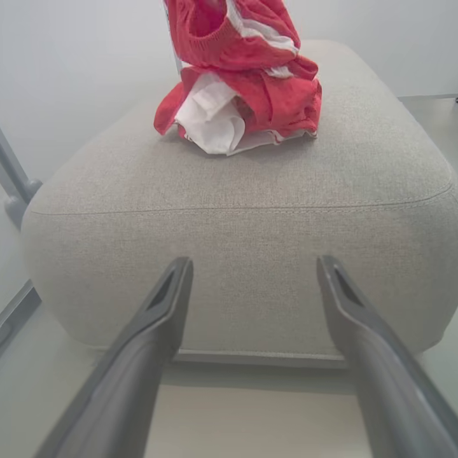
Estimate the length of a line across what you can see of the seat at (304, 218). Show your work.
Physical size: about 53.2 cm
Edge pixels: (53, 314), (449, 163)
Size in the image = sqrt((449 - 53)^2 + (314 - 163)^2) = 424 px
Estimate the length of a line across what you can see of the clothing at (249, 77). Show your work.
Physical size: about 14.5 cm
Edge pixels: (180, 77), (317, 77)
Size in the image = 317 - 180 = 137 px
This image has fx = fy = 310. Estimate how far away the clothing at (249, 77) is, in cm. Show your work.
Distance = focal length * physical size / size in the image = 310 * 14.5 / 137 = 32.8 cm
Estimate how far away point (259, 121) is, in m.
0.328
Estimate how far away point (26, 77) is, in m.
0.659
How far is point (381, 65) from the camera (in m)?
1.263
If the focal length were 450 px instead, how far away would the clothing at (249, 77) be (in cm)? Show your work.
Distance = focal length * physical size / size in the image = 450 * 14.5 / 137 = 47.6 cm
